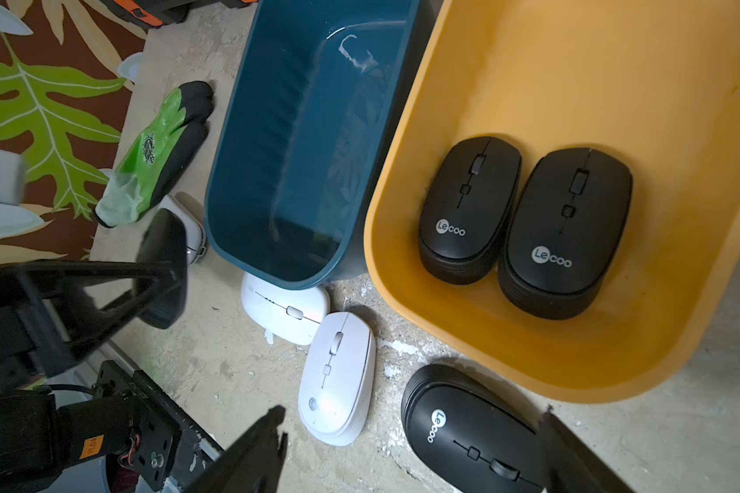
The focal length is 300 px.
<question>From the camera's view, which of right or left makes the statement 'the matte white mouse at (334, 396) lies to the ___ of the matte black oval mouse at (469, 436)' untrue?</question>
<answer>right</answer>
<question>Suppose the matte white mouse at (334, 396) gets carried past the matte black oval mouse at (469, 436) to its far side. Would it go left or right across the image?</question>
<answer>right</answer>
